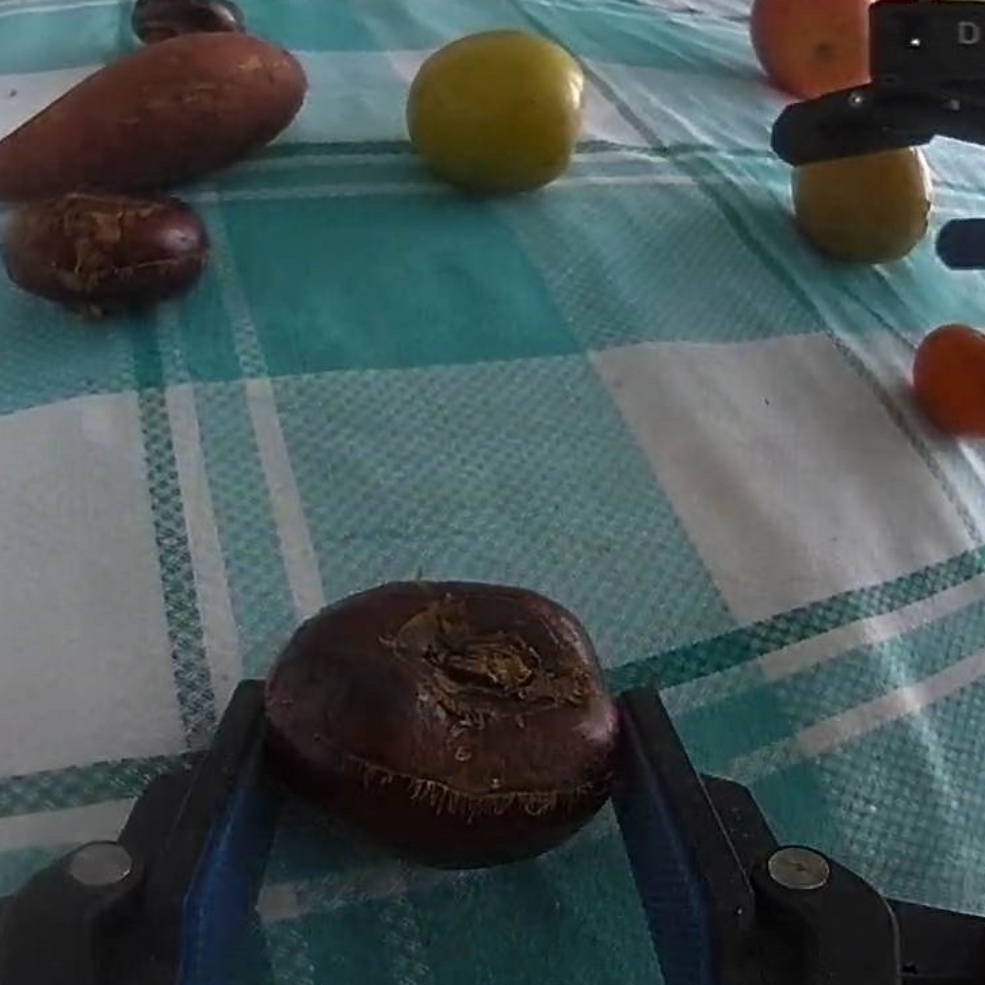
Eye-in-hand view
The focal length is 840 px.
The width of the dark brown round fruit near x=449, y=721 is 4.4 centimeters.
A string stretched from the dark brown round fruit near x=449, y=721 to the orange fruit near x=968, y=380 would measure 17.3 centimeters.
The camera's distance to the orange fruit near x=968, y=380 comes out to 18.6 centimeters.
